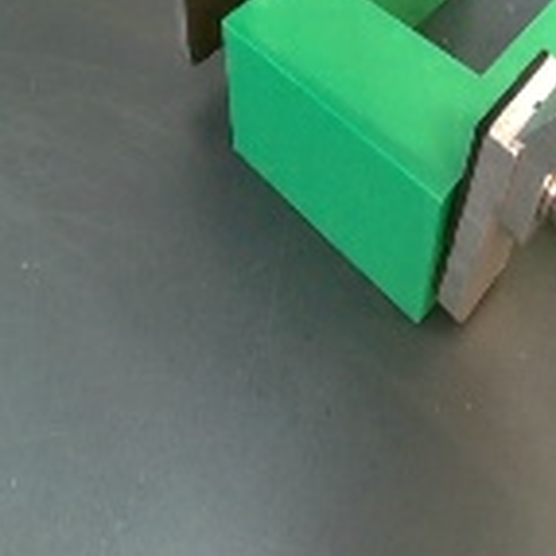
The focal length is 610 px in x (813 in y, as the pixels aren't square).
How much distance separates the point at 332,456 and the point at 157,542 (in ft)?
0.115

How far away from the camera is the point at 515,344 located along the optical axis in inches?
5.13

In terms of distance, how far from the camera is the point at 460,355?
0.130 metres

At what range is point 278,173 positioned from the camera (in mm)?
149

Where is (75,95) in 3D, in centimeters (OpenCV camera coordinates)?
(-5.8, -3.9, 17.4)

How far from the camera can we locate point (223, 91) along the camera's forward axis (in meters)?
0.172

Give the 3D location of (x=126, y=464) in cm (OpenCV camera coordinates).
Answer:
(-3.0, 2.7, 12.1)

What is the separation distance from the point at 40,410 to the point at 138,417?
2.1 cm

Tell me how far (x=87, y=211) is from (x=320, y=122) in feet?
0.207

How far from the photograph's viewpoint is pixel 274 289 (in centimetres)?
13.9

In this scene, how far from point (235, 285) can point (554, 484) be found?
0.073m

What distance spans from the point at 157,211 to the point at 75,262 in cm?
2.1

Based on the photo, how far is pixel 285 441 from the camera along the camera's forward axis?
0.400ft

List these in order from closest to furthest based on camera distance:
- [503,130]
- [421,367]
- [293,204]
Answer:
[503,130]
[421,367]
[293,204]

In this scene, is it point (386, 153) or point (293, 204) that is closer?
point (386, 153)

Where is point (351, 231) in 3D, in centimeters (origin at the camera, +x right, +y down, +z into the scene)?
(1.7, -0.8, 13.6)

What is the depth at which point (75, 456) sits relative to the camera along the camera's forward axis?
0.122m

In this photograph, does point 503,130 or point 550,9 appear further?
point 550,9

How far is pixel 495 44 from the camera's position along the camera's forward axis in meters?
0.179

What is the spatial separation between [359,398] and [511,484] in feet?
0.103

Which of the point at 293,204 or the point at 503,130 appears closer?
the point at 503,130

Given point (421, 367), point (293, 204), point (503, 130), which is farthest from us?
point (293, 204)

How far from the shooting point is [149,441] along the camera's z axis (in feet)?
0.402
